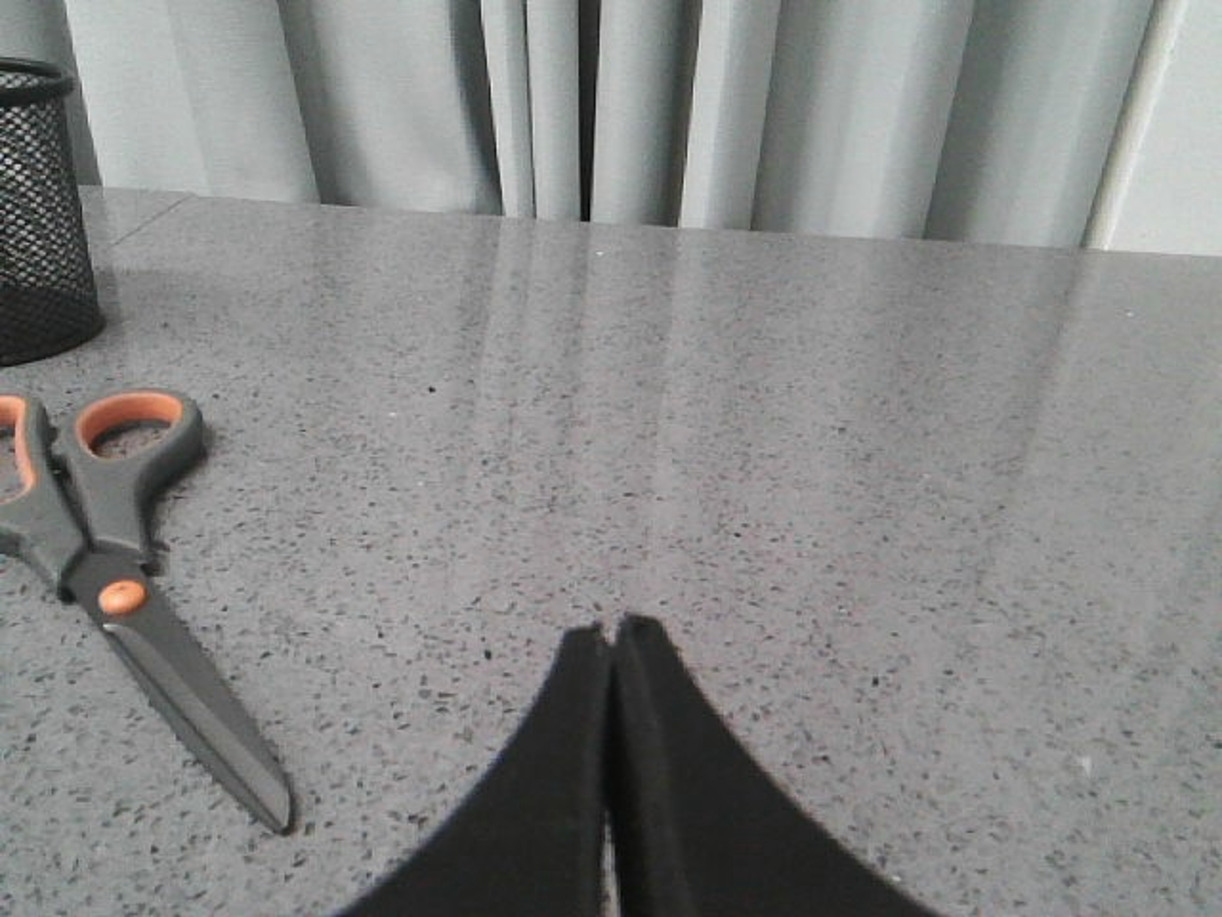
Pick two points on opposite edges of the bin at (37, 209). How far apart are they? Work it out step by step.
Real span ≈ 11.3 cm
Edges: (51, 65), (51, 356)
Span in the image = 356 − 65 = 291 px
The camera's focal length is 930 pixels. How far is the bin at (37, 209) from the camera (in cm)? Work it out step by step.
Depth = focal length × real span / span in the image = 930 × 11.3 / 291 = 36.1 cm
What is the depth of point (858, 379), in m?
0.396
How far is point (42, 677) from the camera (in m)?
0.210
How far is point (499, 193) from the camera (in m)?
0.618
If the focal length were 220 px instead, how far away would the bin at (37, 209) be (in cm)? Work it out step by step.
Depth = focal length × real span / span in the image = 220 × 11.3 / 291 = 8.5 cm
